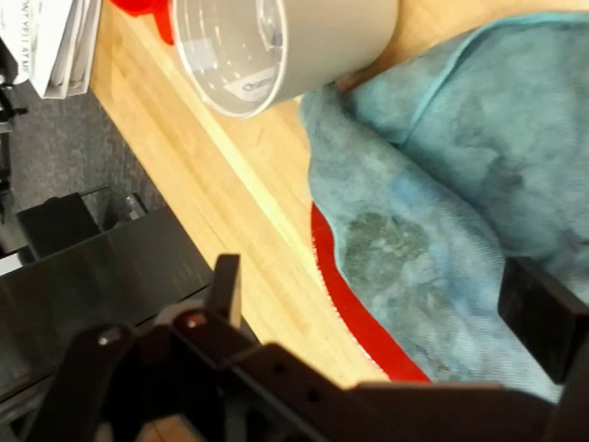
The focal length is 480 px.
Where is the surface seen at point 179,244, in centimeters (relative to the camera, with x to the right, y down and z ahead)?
(-55.3, 11.3, 226.3)

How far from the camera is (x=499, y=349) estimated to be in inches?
11.04

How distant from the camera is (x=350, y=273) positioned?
37.0 cm

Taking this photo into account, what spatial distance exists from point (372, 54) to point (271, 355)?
0.263m

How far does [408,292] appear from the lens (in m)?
0.335

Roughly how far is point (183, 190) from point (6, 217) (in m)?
5.340

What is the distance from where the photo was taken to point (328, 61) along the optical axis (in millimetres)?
276

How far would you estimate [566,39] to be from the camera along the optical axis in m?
0.245

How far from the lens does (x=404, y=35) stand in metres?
0.316

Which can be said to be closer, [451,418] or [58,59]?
[451,418]

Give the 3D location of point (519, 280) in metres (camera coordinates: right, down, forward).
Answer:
(0.070, 0.018, 0.149)

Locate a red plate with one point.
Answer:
(345, 298)

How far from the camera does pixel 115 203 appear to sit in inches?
114.14

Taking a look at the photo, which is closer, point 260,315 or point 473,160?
point 473,160

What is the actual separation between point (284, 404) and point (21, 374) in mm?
2055

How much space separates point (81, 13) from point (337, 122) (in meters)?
0.449

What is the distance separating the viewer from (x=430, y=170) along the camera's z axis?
32.4 cm

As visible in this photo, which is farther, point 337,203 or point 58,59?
point 58,59

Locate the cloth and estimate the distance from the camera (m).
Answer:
(542, 150), 0.262 m
